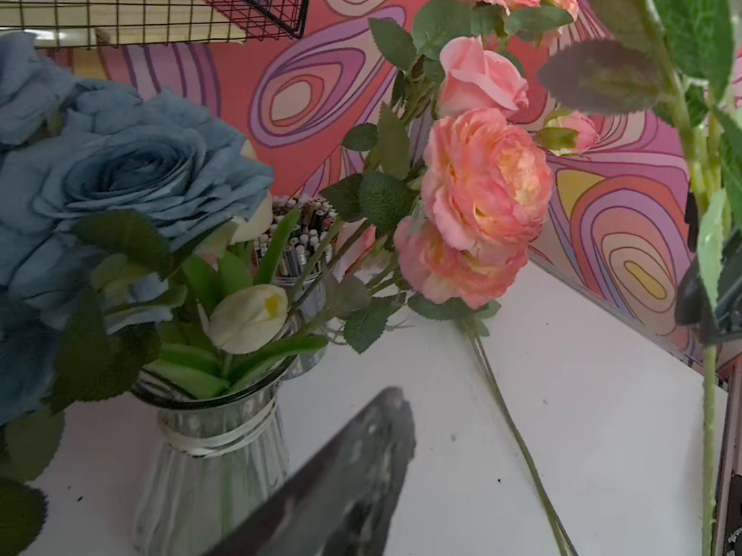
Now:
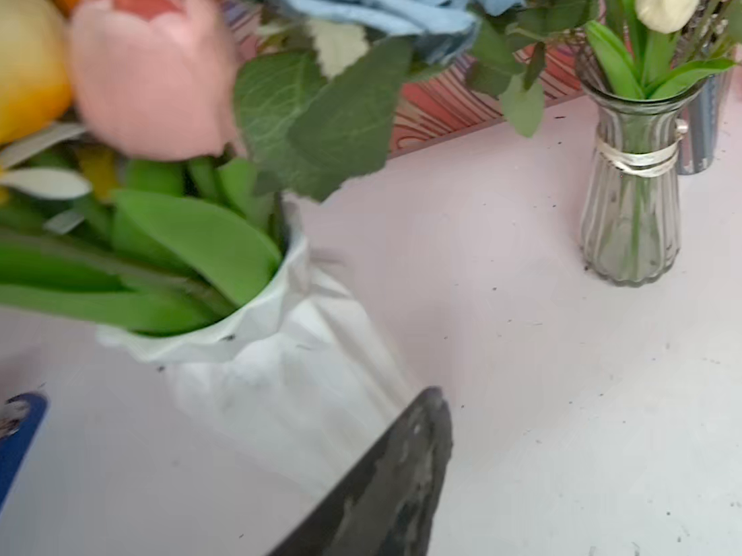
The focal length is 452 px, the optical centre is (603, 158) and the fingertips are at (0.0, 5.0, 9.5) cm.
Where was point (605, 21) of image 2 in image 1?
[173, 342]
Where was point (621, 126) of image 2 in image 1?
[198, 416]
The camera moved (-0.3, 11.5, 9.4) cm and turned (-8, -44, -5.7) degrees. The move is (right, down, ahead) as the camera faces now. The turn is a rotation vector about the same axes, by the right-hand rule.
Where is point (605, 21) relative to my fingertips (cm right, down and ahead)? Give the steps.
Same point in image 1: (173, 342)
Lens distortion: small, but non-square pixels can throw off triangulation
Depth ≈ 28.6 cm
Right of the camera ≈ 0.1 cm
Down from the camera ≈ -8.1 cm
Offset = (right, down, depth) − fingertips = (0.1, -8.1, 28.6) − (0.0, 5.0, 9.5) = (0.1, -13.1, 19.1) cm
Between the fingers? no
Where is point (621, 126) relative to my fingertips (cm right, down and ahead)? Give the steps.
Same point in image 1: (198, 416)
Lens distortion: small, but non-square pixels can throw off triangulation
Depth ≈ 32.6 cm
Right of the camera = (x − centre x) × depth / focal length = (621 − 603) × 32.6 / 452 = 1.3 cm
Down from the camera = (y − centre y) × depth / focal length = (126 − 158) × 32.6 / 452 = -2.3 cm
Offset = (right, down, depth) − fingertips = (1.3, -2.3, 32.6) − (0.0, 5.0, 9.5) = (1.3, -7.3, 23.1) cm
Between the fingers? no
